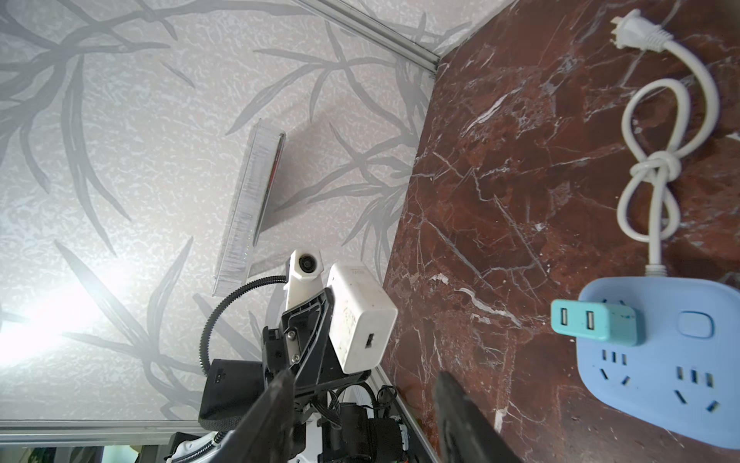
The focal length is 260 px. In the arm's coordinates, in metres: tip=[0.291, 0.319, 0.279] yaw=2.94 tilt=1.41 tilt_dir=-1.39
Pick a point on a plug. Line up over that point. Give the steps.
Plug: pixel (594, 320)
Going straight down, the gripper lands at: (720, 417)
Offset right in the image: about -0.004 m
Offset up in the image: about 0.053 m
Image right, in the arm's axes = (cos(yaw), sin(yaw)) = (cos(2.94), sin(2.94)) = (-0.980, 0.200)
Image up, in the arm's axes = (-sin(yaw), cos(yaw)) = (-0.200, -0.980)
Move = offset right * image right + offset up * image up = -0.004 * (-0.980, 0.200) + 0.053 * (-0.200, -0.980) = (-0.007, -0.053) m
Target = tip + move = (0.291, 0.319) + (-0.007, -0.053) = (0.284, 0.266) m
Length of the move = sqrt((-0.007)^2 + (-0.053)^2) = 0.053 m
Lined up before the move (within 0.02 m)? 0.053 >= 0.02, so no
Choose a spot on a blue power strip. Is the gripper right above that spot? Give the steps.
Blue power strip: pixel (669, 380)
Going straight down, the gripper lands at: (720, 417)
Offset right in the image: about -0.002 m
Offset up in the image: about 0.020 m
Image right, in the arm's axes = (cos(yaw), sin(yaw)) = (cos(2.94), sin(2.94)) = (-0.980, 0.200)
Image up, in the arm's axes = (-sin(yaw), cos(yaw)) = (-0.200, -0.980)
Move = offset right * image right + offset up * image up = -0.002 * (-0.980, 0.200) + 0.020 * (-0.200, -0.980) = (-0.002, -0.020) m
Target = tip + move = (0.291, 0.319) + (-0.002, -0.020) = (0.289, 0.299) m
Length of the move = sqrt((-0.002)^2 + (-0.020)^2) = 0.02010 m
Lined up (within 0.02 m)? 0.02010 >= 0.02, so no
